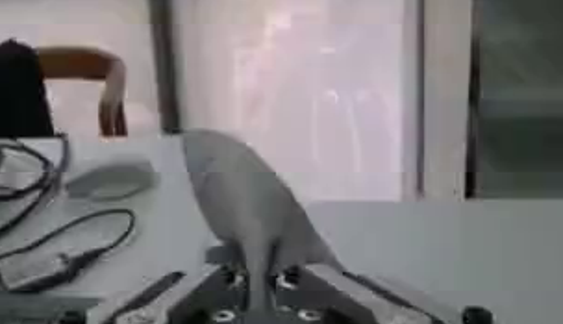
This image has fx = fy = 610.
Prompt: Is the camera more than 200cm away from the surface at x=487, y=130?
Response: No.

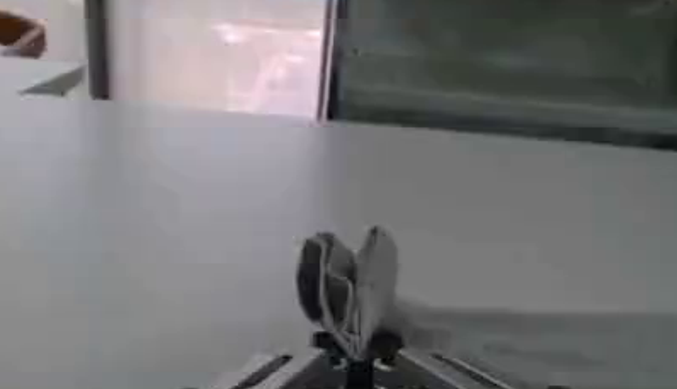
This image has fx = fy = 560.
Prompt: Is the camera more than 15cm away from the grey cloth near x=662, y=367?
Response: Yes.

